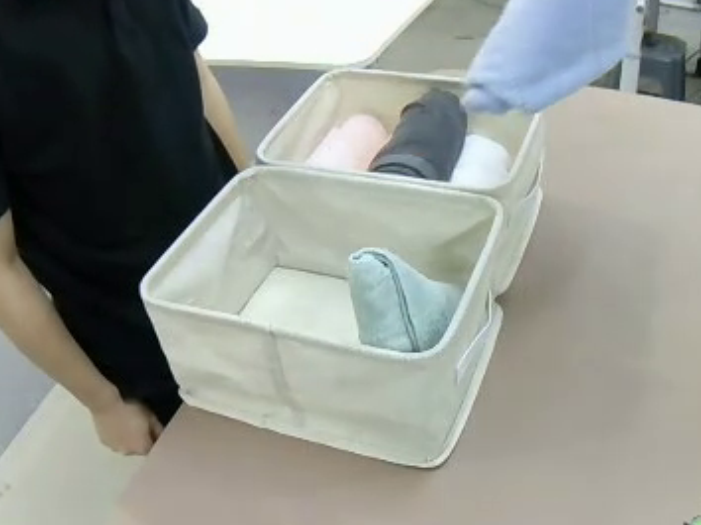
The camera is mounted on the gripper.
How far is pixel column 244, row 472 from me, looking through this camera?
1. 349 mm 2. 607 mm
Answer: 2
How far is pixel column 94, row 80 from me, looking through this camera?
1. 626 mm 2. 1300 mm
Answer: 1
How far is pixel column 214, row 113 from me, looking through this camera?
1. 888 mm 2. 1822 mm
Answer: 1
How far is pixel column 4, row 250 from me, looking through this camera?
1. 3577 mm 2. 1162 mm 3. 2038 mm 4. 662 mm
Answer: 4
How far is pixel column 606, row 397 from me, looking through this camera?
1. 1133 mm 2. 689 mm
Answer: 2
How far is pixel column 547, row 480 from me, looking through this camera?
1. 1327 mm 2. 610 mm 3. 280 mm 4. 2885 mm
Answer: 2
